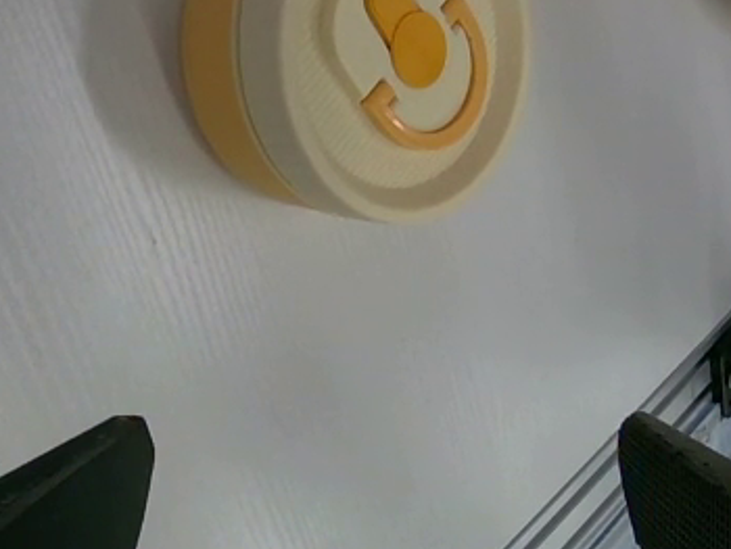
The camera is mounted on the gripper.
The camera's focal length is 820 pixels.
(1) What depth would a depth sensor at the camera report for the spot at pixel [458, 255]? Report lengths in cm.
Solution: 40.8 centimetres
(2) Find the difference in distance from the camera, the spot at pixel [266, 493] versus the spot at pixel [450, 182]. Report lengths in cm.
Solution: 4.5 centimetres
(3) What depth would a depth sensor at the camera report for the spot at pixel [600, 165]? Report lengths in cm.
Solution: 48.1 centimetres
